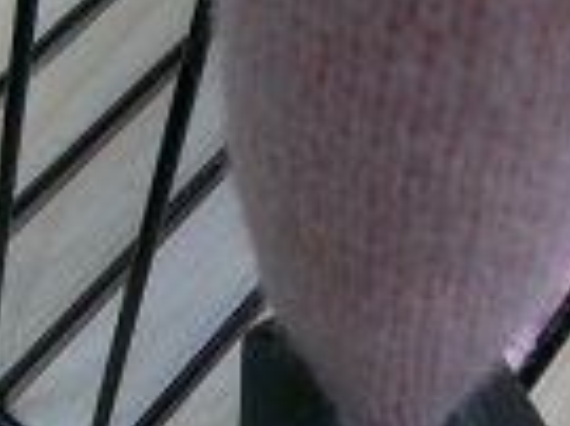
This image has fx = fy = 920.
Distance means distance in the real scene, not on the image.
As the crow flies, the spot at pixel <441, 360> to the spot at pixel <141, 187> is 17 cm.
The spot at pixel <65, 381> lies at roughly 21 cm from the camera.
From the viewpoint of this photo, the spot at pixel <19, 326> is 22 cm away.
